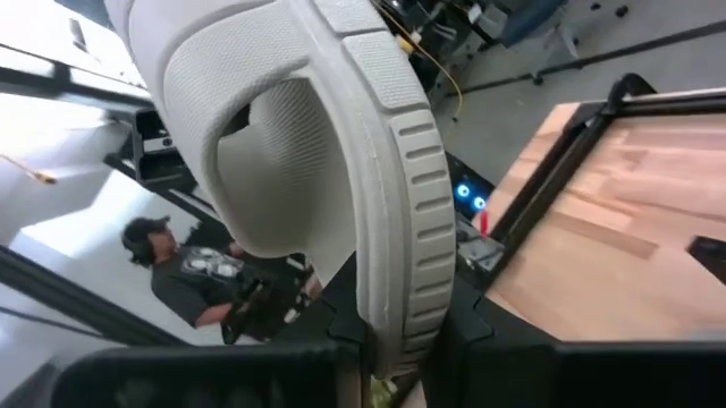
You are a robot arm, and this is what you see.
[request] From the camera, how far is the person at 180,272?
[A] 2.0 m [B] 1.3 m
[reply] A
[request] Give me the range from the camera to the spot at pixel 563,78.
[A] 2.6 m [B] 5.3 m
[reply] A
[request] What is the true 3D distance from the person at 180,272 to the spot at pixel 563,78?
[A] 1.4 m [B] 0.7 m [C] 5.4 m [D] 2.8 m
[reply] D
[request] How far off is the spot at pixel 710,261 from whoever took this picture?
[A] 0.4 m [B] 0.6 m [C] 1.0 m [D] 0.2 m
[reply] D
